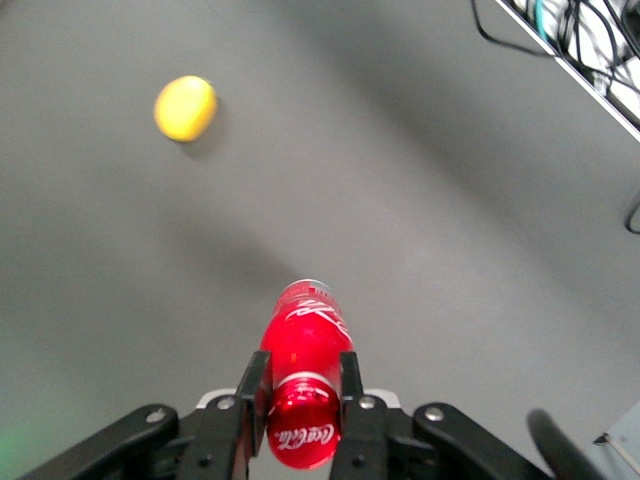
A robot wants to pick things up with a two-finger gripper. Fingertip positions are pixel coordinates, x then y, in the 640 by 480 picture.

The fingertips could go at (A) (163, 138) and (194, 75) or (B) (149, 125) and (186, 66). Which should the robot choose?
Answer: A

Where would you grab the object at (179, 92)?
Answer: [[168, 138], [213, 85]]

